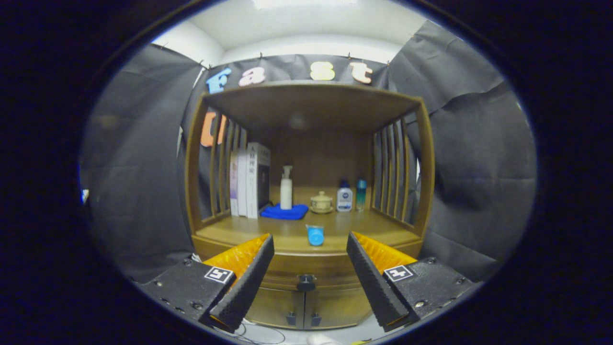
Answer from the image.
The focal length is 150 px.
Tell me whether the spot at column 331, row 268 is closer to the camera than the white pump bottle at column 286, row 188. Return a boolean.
True

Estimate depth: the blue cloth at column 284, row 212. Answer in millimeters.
Its depth is about 622 millimeters.

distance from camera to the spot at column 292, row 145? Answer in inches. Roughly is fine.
I'd say 30 inches.

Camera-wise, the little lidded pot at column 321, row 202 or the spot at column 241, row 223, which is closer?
Going with the spot at column 241, row 223.

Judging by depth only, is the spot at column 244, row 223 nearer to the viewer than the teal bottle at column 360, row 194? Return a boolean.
True

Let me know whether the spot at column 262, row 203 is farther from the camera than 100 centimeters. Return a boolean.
False

